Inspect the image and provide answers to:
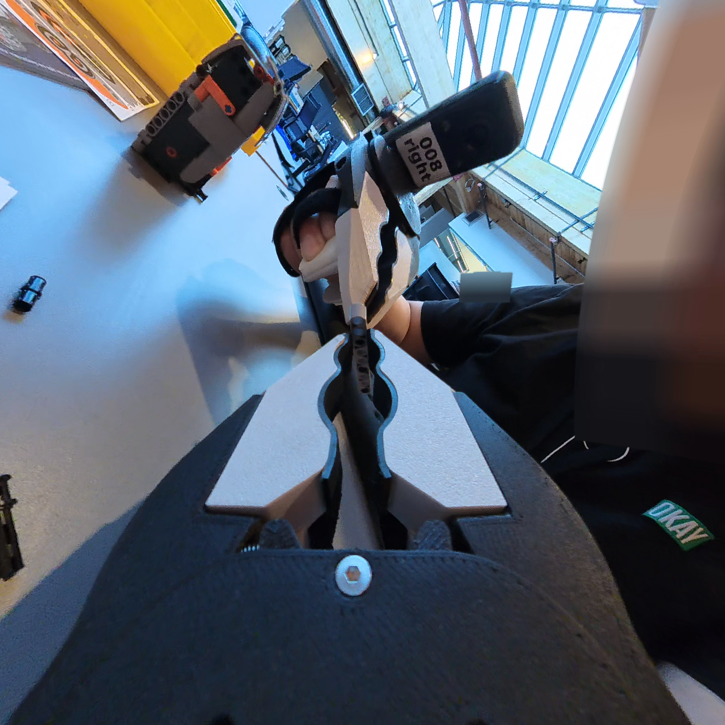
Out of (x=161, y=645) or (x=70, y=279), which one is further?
(x=70, y=279)

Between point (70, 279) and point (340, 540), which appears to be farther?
point (340, 540)

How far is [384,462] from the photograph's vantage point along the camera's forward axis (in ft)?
0.241

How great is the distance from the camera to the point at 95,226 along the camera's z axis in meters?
0.160

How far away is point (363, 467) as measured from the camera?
24.7cm

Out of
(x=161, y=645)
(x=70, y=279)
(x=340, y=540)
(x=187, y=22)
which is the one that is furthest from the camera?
(x=187, y=22)

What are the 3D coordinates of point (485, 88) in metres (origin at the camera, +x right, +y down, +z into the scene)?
(0.071, -0.158, 0.177)

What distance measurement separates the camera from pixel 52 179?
15.3 centimetres

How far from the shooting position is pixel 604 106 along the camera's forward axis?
427.8 cm

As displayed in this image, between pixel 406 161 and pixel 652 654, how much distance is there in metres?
0.421

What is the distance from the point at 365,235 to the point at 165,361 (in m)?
0.120

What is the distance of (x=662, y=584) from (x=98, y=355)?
15.68 inches

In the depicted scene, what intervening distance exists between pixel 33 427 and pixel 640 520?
0.392 meters

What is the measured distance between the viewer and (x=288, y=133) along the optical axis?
4345 millimetres

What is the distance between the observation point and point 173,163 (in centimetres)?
24.4

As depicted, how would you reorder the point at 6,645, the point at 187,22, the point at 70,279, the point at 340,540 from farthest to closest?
the point at 187,22
the point at 340,540
the point at 70,279
the point at 6,645

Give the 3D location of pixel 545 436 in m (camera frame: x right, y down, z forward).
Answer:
(0.198, 0.081, 0.331)

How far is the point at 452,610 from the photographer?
0.152ft

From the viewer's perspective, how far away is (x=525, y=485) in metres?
0.068

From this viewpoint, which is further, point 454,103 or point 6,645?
point 454,103

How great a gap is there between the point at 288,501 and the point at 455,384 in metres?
0.371

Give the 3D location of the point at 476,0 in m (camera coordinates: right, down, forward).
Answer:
(1.804, -5.769, 4.886)

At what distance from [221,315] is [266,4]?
12.577 ft
